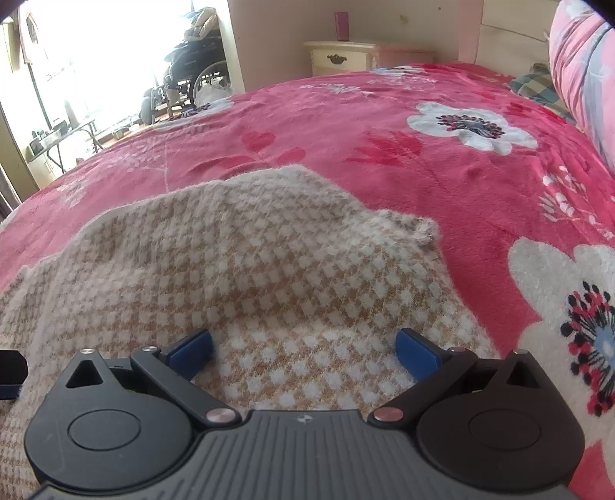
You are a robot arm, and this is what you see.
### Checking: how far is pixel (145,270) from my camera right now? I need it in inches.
6.8 in

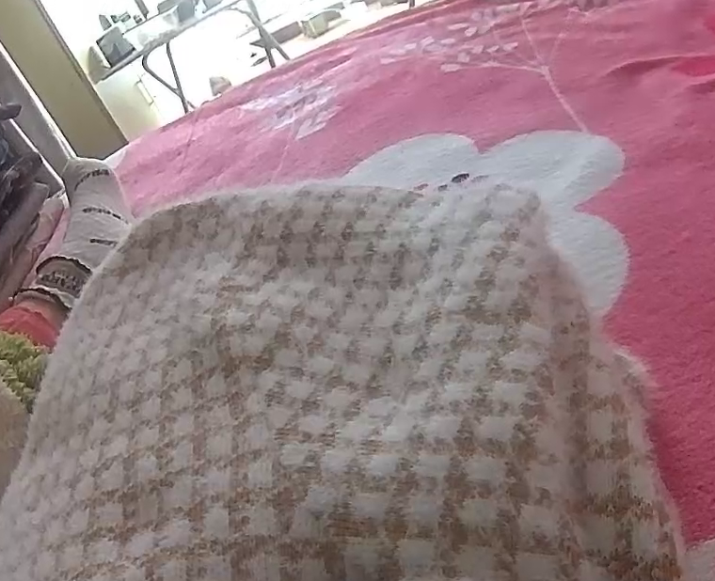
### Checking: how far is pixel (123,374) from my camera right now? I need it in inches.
9.4 in

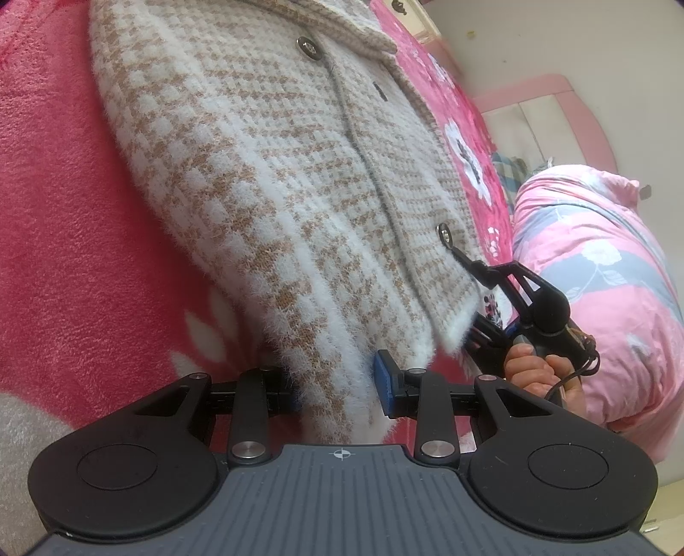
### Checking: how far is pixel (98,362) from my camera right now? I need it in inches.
3.4 in

